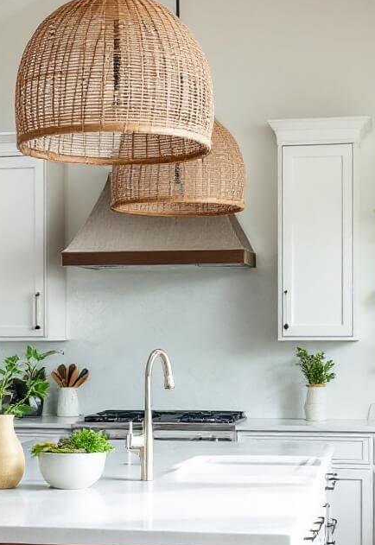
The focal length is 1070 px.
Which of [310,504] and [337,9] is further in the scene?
[337,9]

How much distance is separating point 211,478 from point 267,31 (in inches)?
140

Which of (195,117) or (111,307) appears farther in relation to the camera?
(111,307)

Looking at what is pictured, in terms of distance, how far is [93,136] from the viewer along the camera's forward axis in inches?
129

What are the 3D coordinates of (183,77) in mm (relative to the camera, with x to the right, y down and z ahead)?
(-11, -477, 2683)

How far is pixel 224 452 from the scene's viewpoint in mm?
4410

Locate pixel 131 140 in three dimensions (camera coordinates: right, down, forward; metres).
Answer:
(-0.17, -0.39, 3.23)

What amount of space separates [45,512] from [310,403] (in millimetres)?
3313

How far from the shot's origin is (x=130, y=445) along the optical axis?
3.61 m

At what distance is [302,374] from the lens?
20.5 ft

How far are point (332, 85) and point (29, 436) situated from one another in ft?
8.64

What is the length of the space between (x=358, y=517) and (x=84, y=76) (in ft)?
11.8

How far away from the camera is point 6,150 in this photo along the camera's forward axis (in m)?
6.13

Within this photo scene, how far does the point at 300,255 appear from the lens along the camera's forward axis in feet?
19.5

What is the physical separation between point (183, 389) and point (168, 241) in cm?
100

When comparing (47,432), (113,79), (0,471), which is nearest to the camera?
(113,79)

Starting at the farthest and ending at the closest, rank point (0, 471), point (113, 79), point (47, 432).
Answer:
point (47, 432)
point (0, 471)
point (113, 79)

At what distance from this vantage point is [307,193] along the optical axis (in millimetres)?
5936

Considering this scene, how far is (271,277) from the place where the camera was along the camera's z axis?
20.6ft

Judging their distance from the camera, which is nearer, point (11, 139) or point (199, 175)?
point (199, 175)

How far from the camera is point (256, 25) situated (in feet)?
20.9

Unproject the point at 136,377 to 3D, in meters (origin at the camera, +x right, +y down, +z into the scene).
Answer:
(-0.31, 0.63, 6.37)

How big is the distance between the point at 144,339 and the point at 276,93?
162 cm
